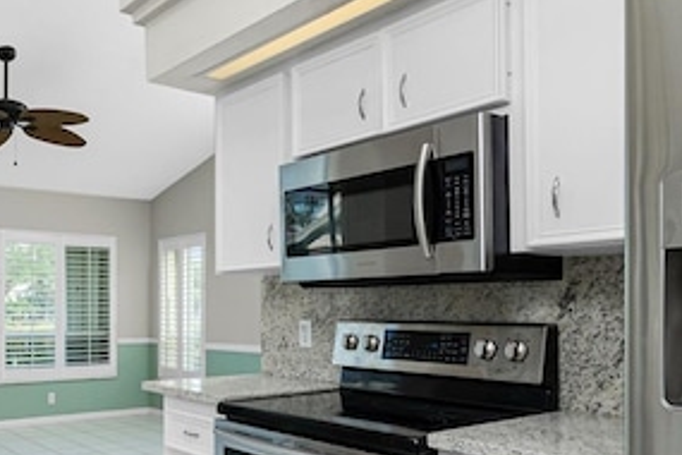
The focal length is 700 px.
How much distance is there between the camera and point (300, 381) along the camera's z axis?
2826 mm

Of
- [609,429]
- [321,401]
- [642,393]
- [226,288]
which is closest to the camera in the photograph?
[642,393]

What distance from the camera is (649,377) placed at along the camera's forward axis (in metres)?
1.29

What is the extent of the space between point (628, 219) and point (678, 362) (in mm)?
254

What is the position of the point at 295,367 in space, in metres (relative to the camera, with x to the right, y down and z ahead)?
(-0.20, 0.59, 2.95)

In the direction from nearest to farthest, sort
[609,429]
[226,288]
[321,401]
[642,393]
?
1. [642,393]
2. [609,429]
3. [321,401]
4. [226,288]

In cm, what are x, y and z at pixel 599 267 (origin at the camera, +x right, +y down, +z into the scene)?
(69, 13, 219)

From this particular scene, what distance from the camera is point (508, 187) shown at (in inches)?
82.0

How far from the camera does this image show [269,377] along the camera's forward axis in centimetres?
298

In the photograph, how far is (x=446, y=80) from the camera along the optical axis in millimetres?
2196

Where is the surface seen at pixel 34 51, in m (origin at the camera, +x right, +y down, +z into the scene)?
(-2.15, -1.25, 4.75)

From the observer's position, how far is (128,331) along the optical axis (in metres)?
7.55

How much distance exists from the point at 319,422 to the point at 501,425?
46cm

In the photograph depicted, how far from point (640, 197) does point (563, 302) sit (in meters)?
0.95

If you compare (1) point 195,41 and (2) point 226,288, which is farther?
(2) point 226,288

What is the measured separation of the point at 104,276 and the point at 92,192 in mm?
935

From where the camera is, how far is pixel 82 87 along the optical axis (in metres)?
5.32

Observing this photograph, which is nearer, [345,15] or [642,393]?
[642,393]

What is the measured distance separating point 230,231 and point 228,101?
1.73 ft

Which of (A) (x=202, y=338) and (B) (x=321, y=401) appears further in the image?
(A) (x=202, y=338)

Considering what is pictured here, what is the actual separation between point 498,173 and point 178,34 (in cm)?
132

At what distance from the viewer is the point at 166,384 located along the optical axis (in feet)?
8.50

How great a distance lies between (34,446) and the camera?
218 inches
